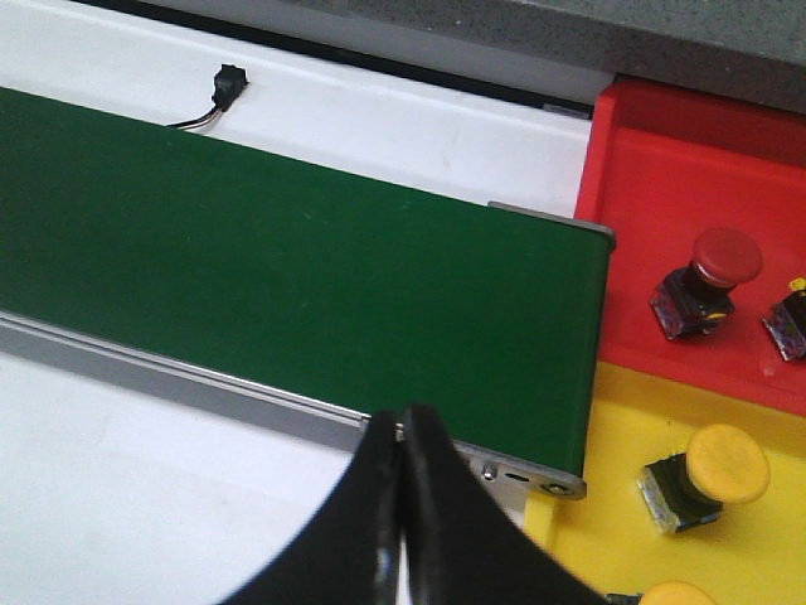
### Which side would I find the red button at pixel (x=714, y=275) on relative to my fingers, left or right?
Right.

### State the lateral offset of the yellow button at pixel (x=712, y=473) with respect to the gripper tips.
5.5 inches right.

### What move in the gripper's own frame would carry the fingertips to the yellow tray at pixel (x=605, y=517)?
4.4 inches right, 6.7 inches down and 7.3 inches forward.

### How far left or right should I steer the arm to line up with the red tray at pixel (x=642, y=189)?
7.1 inches right.

